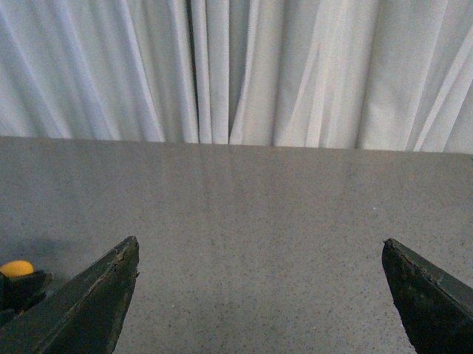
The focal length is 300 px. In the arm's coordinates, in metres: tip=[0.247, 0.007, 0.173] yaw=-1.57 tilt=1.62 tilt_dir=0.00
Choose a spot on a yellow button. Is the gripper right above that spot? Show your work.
Yellow button: pixel (16, 268)
Where the gripper would land: below the picture
Error right in the picture: about -0.247 m
Error up in the picture: about 0.155 m
Picture right, in the arm's axes = (cos(yaw), sin(yaw)) = (cos(-1.57), sin(-1.57)) = (0.001, -1.000)
Picture up, in the arm's axes = (-sin(yaw), cos(yaw)) = (1.000, 0.001)
Move = error right * picture right + error up * picture up = -0.247 * (0.001, -1.000) + 0.155 * (1.000, 0.001) = (0.155, 0.247) m
Goal = tip + move = (0.247, 0.007) + (0.155, 0.247) = (0.402, 0.254) m
Length of the move = sqrt(0.155^2 + 0.247^2) = 0.292 m
Lined up (within 0.02 m)? 0.292 >= 0.02, so no
